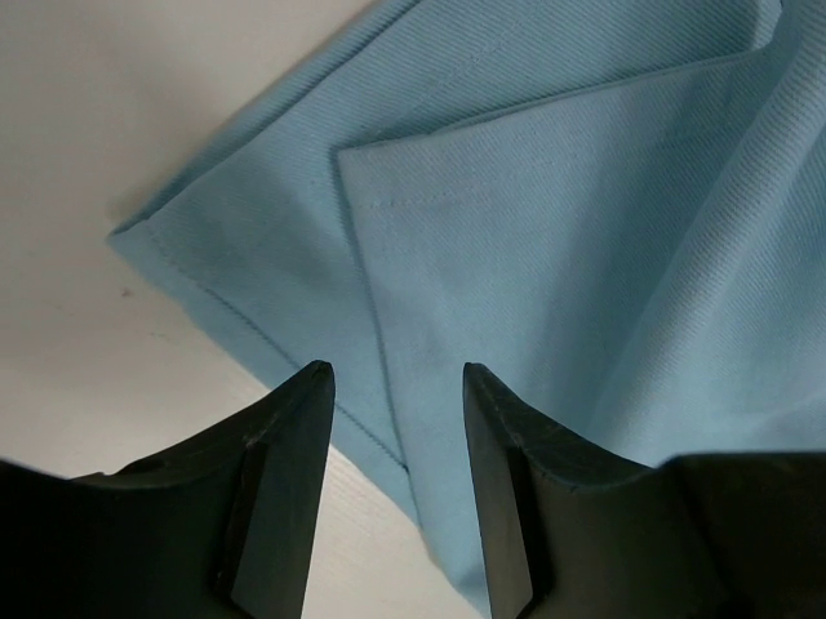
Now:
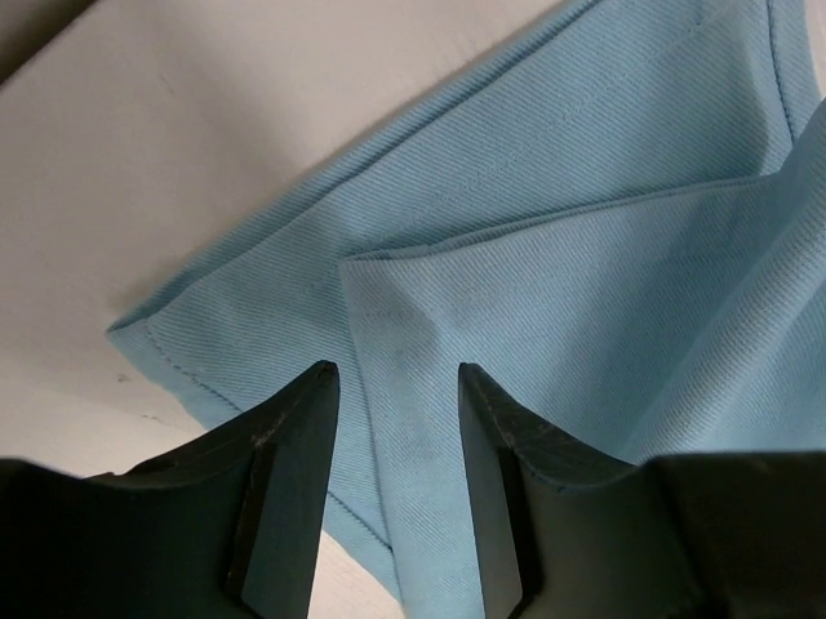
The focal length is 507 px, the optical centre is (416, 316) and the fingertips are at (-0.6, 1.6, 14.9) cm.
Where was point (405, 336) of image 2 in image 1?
[410, 231]
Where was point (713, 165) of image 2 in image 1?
[704, 42]
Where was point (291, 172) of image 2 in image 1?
[284, 60]
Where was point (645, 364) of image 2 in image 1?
[646, 258]
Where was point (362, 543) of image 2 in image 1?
[376, 462]
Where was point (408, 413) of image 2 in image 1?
[417, 318]
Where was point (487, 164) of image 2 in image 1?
[480, 46]
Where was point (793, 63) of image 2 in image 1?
out of view
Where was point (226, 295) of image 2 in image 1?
[226, 194]
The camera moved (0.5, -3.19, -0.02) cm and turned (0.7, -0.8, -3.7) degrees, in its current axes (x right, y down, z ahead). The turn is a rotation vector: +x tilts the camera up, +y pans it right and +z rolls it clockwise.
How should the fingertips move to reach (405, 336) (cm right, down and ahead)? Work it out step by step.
Match in image 1: (410, 231)
Lens distortion: small
With the camera's turn undone = (410, 231) rotated by (-0.7, 0.8, 3.7) degrees = (422, 237)
Shift in y = 237 − 336 = -99 px
Pixels from centre = 237 − 316 = -79 px
Depth = (focal length × move down − pixels from centre × move ahead) / shift = (507 × (-3.19) − (-79) × (-0.02)) / (-99) = (-1617.33 − 1.58) / (-99) = -1618.91 / (-99) = 16.4 cm
Right of the camera = (x − centre x) × depth / focal length = (405 − 416) × 16.4 / 507 = -0.4 cm
Down from the camera = (y − centre y) × depth / focal length = (336 − 316) × 16.4 / 507 = 0.6 cm
Offset = (right, down, depth) − fingertips = (-0.4, 0.6, 16.4) − (-0.6, 1.6, 14.9) = (0.2, -1.0, 1.5) cm
Between the fingers? no
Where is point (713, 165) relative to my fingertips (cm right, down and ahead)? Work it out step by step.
Match in image 1: (704, 42)
Lens distortion: small
With the camera's turn undone = (704, 42) rotated by (-0.7, 0.8, 3.7) degrees = (729, 67)
Shift in y = 67 − 165 = -98 px
Pixels from centre = 67 − 316 = -249 px
Depth = (focal length × move down − pixels from centre × move ahead) / shift = (507 × (-3.19) − (-249) × (-0.02)) / (-98) = (-1617.33 − 4.98) / (-98) = -1622.31 / (-98) = 16.6 cm
Right of the camera ≈ 9.9 cm
Down from the camera ≈ -5.0 cm
Offset = (right, down, depth) − fingertips = (9.9, -5.0, 16.6) − (-0.6, 1.6, 14.9) = (10.5, -6.6, 1.7) cm
Between the fingers? no
